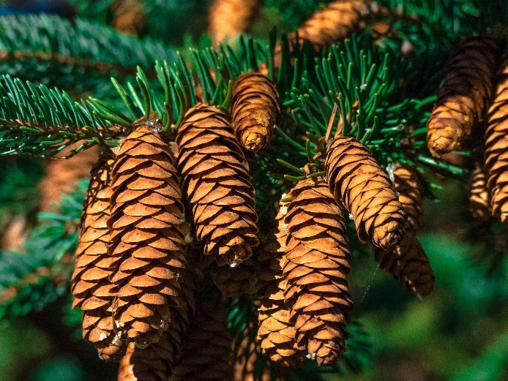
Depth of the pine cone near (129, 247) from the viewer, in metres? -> 0.331 metres
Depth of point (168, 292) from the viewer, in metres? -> 0.328 metres
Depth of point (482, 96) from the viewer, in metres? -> 0.367 metres
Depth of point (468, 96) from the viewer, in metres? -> 0.363 metres
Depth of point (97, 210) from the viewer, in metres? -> 0.359 metres
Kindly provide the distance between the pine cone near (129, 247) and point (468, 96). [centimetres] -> 15.7 centimetres
